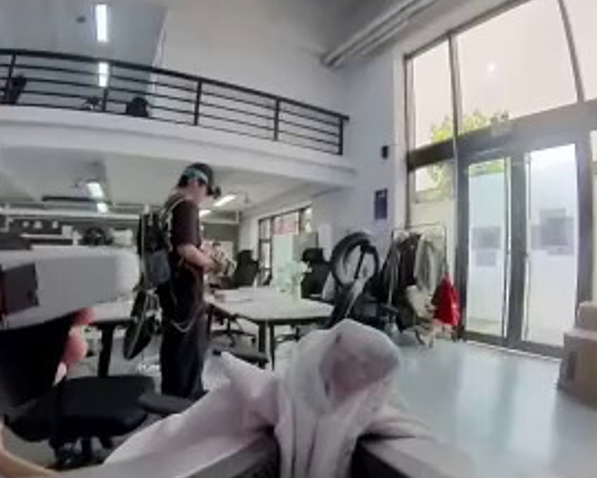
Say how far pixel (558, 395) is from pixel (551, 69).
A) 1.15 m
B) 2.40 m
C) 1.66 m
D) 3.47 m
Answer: D
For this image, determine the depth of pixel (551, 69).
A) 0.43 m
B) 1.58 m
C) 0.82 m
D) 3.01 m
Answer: D
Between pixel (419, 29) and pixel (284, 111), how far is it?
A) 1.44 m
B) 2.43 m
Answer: B
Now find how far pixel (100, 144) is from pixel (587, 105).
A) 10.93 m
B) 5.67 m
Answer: B
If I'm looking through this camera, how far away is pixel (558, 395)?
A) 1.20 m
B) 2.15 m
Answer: B
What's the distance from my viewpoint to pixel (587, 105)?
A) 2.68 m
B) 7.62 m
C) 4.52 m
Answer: A
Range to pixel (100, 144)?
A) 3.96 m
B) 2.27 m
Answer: A
